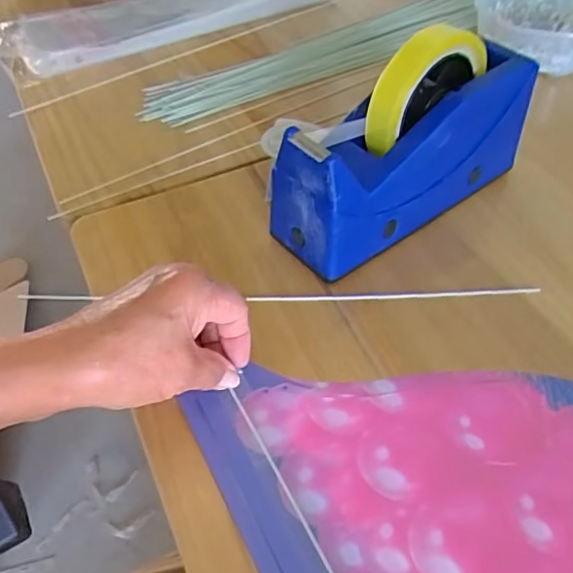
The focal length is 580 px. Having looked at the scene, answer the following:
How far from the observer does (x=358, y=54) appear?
619 millimetres

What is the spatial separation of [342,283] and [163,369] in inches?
6.45

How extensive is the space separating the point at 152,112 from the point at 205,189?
12.4 centimetres

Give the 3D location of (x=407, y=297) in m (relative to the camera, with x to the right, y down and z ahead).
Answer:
(0.083, 0.007, 0.399)

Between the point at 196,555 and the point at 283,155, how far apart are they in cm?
24.0

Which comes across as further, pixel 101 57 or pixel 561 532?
pixel 101 57

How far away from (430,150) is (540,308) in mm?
130

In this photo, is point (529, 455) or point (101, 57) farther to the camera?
point (101, 57)

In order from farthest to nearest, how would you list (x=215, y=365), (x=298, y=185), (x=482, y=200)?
(x=482, y=200) → (x=298, y=185) → (x=215, y=365)

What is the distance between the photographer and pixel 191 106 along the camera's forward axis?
56.0 centimetres

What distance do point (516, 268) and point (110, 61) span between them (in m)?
0.477

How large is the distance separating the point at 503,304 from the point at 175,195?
268 millimetres

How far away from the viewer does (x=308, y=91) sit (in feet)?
1.911

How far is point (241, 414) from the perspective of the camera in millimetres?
338

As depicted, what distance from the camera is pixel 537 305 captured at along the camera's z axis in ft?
1.295

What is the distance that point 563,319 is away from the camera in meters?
0.390

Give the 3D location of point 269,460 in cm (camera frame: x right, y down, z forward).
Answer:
(-0.9, 9.6, 32.2)

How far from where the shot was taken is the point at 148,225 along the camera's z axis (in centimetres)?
45.6

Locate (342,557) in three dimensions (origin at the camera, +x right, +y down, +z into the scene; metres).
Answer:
(0.028, 0.136, 0.293)

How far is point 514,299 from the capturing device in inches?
15.67

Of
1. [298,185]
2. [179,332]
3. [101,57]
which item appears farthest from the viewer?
[101,57]

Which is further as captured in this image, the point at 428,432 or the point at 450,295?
the point at 450,295

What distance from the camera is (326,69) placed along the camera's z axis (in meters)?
0.597
